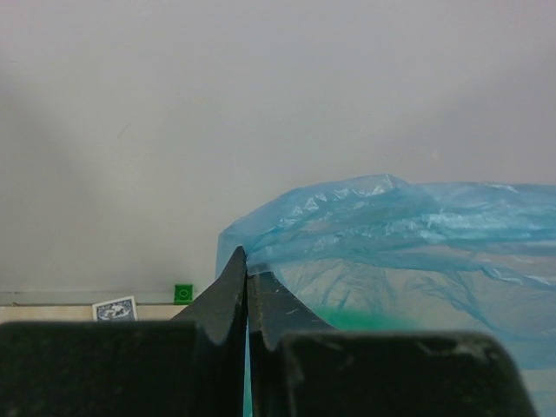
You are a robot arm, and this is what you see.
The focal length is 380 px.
[request] 800 mm — is the small green square at 182,293 closer than that to the camera? True or false?
[reply] true
[request] For the log: distance between the small green square at 182,293 and the point at 24,192 (millimetres)?
[reply] 293 mm
[request] At what distance from the camera does the point at 430,52 appear (millimetres)?
[reply] 371 mm
[request] how about the point at 344,39, is it farther than 200 mm from the camera
True or false?
[reply] true
[request] Is the point at 241,83 at a shallower depth than the point at 24,192? True or false?
[reply] true
